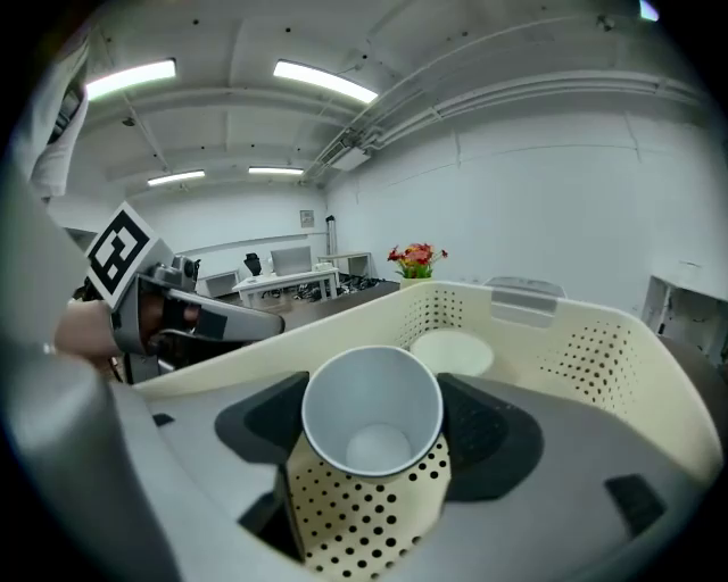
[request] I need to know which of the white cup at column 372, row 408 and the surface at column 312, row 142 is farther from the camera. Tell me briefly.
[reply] Farther: the surface at column 312, row 142
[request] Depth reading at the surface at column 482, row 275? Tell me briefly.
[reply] Around 2.26 m.
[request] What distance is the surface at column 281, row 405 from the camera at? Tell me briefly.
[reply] I'd estimate 0.06 m.
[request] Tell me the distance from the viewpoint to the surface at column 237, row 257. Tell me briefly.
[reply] 3.77 m.
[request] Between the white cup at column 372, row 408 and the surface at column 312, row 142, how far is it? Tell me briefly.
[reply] About 4.69 m, straight-line.
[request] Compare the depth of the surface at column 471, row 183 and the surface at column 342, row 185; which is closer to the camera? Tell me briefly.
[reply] Should be the surface at column 471, row 183.
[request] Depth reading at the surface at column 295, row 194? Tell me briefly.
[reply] The surface at column 295, row 194 sits about 4.43 m away.
